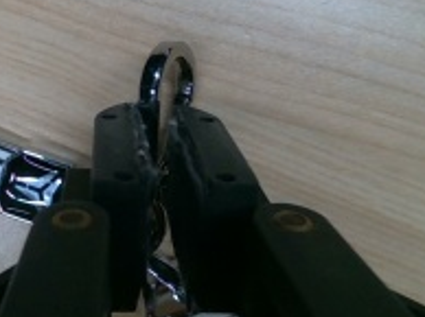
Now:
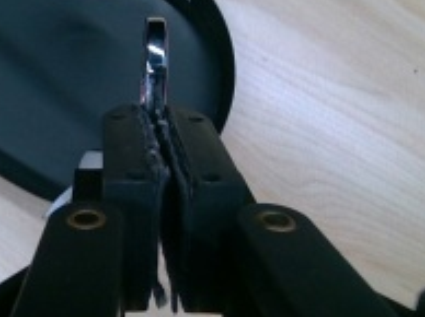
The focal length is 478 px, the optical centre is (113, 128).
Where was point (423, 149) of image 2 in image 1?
out of view
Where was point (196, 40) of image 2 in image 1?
out of view
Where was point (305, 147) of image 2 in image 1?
out of view
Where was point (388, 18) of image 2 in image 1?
out of view
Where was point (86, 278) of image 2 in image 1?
on the gripper
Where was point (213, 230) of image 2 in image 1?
on the gripper
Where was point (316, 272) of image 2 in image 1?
on the gripper
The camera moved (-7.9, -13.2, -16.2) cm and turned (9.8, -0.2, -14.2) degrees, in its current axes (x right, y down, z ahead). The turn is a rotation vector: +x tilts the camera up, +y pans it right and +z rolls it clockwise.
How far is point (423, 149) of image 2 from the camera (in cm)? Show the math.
In image 1: out of view, so can't triangulate
Depth by eye: about 29.1 cm
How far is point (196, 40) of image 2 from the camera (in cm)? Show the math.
In image 1: out of view, so can't triangulate
Depth by eye: about 29.2 cm
